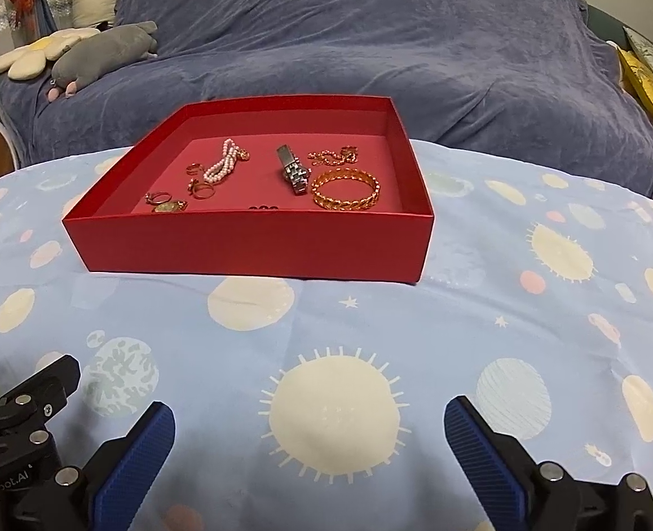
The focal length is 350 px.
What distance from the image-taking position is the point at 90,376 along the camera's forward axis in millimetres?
155

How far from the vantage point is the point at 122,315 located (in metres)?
0.19

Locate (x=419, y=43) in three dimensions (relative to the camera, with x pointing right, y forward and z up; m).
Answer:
(0.305, 0.924, 0.720)

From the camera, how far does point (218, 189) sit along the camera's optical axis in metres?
0.29

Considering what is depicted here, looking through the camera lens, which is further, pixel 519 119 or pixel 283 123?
pixel 519 119

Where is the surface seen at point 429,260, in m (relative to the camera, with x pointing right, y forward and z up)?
(0.069, 0.226, 0.004)

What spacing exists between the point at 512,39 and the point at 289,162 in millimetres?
1178

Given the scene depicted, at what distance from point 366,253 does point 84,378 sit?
0.584ft

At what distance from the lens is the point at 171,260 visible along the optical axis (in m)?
0.21

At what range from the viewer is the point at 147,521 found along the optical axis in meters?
0.10

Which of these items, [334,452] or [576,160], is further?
[576,160]

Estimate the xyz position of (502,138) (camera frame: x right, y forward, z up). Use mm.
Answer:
(432, 736, 319)

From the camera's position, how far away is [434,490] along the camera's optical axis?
120mm

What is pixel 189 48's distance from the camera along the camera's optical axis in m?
1.03

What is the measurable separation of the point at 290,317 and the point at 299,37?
3.620 ft

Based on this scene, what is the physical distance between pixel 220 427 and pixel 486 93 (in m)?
0.88

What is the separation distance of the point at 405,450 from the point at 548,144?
0.89 meters

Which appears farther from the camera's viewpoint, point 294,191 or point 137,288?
point 294,191

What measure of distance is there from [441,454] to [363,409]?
43 mm

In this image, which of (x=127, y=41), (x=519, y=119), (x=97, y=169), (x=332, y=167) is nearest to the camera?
(x=332, y=167)

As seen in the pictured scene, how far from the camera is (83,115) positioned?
31.10 inches

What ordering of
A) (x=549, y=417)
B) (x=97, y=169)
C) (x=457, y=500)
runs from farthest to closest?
(x=97, y=169) → (x=549, y=417) → (x=457, y=500)

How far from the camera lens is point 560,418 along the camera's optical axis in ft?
0.46
